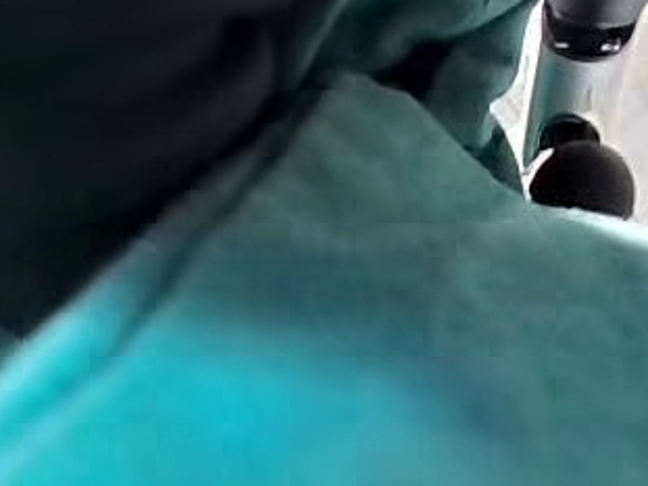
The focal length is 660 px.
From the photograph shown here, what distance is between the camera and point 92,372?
0.068m

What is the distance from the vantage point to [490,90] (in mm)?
115

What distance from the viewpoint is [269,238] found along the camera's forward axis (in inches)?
3.17

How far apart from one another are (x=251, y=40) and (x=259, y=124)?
0.014 meters

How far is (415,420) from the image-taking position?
0.221 feet

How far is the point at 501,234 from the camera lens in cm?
9.0

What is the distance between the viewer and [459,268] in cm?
8.3

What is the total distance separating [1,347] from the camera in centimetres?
9.2

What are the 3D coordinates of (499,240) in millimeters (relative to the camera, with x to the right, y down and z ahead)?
(24, 0, 89)

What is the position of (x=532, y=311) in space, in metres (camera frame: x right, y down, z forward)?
(0.026, 0.008, 0.081)

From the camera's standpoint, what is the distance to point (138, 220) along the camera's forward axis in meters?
0.080

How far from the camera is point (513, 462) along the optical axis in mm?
67

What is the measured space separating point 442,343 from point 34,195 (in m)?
0.047

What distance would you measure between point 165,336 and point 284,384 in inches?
0.54

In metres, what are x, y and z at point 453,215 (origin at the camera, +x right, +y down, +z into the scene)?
(0.018, -0.004, 0.091)

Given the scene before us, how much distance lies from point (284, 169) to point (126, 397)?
0.115 feet

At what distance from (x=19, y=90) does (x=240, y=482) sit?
1.65 inches
